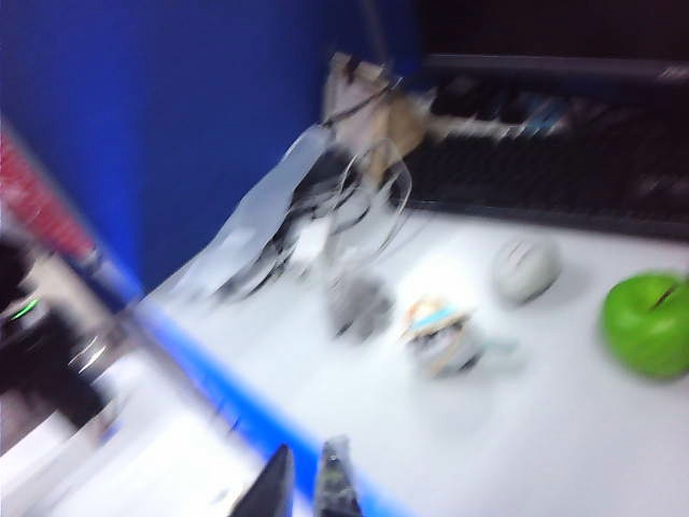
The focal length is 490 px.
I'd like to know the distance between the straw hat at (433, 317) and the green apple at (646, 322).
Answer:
17 cm
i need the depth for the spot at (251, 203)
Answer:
72 cm
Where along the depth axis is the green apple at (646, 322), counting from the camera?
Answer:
37 cm
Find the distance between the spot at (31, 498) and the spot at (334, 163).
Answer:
56 cm
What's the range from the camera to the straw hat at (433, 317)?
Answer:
45 cm
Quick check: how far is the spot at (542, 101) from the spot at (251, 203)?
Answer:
44 cm
